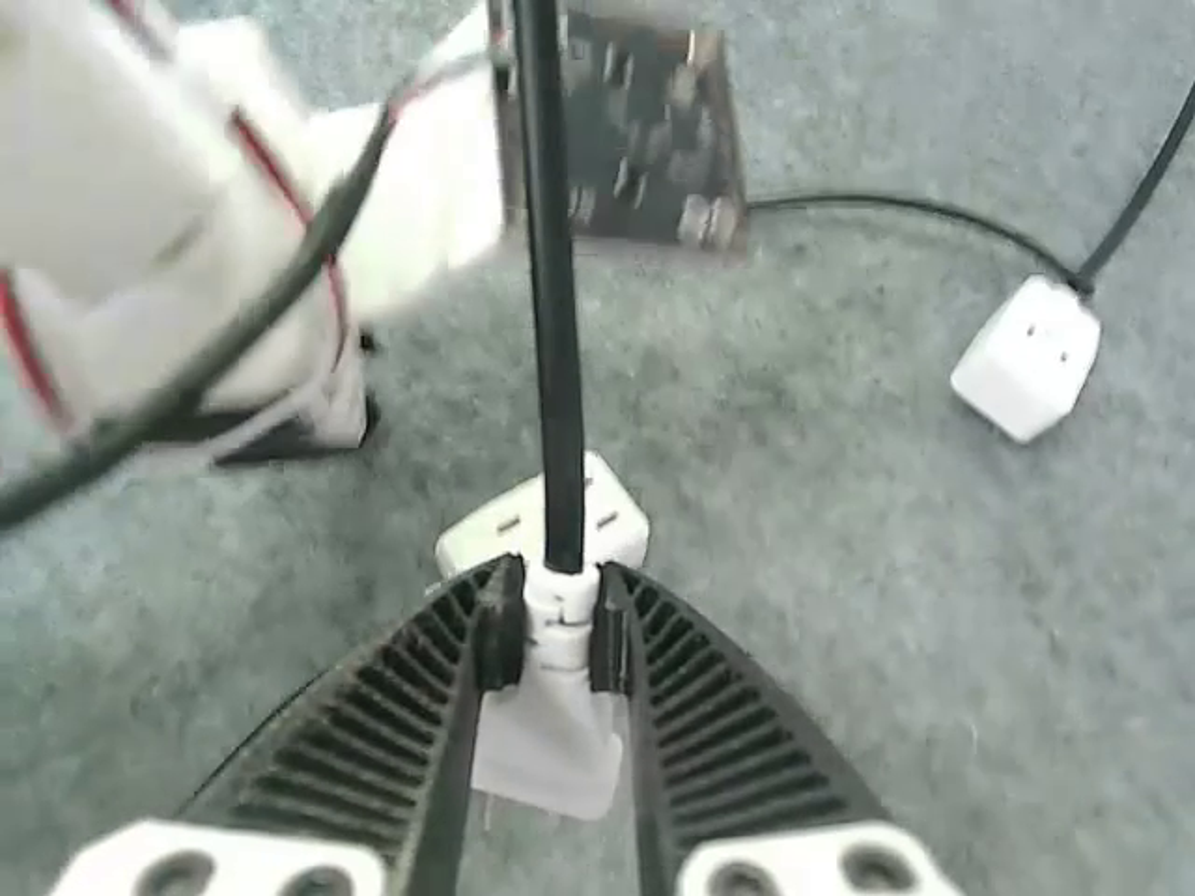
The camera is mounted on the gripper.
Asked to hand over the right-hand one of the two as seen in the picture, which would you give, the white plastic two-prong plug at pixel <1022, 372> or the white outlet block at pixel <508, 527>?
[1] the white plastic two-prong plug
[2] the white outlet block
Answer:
1
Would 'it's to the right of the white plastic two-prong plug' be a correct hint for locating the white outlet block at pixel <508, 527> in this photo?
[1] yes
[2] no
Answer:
2
